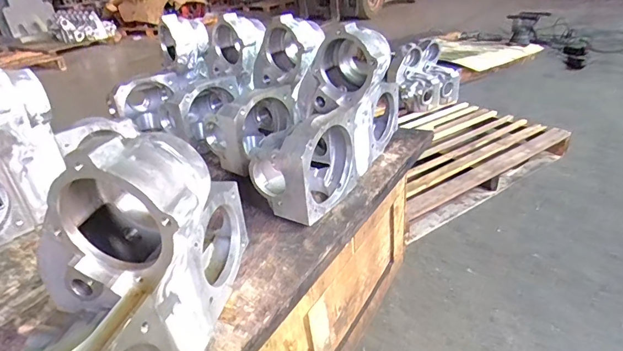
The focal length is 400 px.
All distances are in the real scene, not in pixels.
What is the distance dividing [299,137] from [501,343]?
33.51 inches

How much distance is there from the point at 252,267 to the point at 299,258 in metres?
0.081

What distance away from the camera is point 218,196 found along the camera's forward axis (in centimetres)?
59.4

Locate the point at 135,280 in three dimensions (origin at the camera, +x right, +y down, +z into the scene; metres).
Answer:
(-0.177, 0.106, 0.408)

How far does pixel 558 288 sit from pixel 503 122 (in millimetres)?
1045

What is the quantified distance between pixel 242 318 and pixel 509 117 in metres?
2.000

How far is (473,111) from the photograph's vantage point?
221.6cm

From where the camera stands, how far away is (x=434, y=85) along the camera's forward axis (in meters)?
2.459

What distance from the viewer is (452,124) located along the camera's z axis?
2085 millimetres

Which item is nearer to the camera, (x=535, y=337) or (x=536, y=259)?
(x=535, y=337)

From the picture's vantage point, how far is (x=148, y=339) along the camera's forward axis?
0.411 meters

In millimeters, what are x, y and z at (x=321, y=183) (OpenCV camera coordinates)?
(22, 17, 870)

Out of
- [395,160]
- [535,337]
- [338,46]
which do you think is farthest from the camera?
[535,337]

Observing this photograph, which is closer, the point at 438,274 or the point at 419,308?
the point at 419,308

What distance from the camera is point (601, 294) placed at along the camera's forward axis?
1266mm

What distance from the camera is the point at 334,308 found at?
3.261ft

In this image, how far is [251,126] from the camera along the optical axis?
42.07 inches

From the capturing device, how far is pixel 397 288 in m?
1.297

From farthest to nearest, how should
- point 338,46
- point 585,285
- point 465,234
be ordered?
point 465,234 → point 585,285 → point 338,46

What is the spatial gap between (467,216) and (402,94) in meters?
1.022

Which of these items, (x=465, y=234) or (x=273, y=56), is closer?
(x=273, y=56)

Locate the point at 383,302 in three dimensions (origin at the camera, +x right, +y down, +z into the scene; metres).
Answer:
(0.221, 0.391, 1.245)

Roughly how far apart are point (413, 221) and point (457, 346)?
501mm
